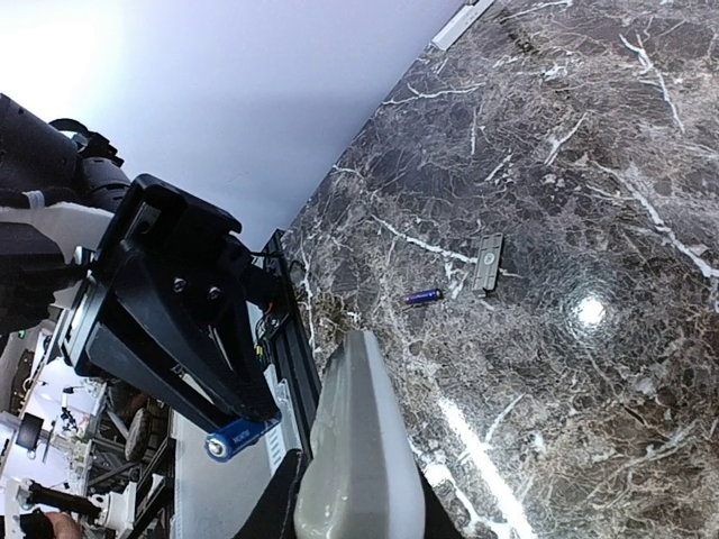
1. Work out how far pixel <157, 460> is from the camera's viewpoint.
roughly 0.75 metres
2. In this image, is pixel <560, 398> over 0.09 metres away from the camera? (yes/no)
yes
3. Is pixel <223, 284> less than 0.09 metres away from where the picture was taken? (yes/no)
no
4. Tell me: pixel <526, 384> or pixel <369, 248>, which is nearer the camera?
pixel <526, 384>
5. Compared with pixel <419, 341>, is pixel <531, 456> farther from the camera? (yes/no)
no
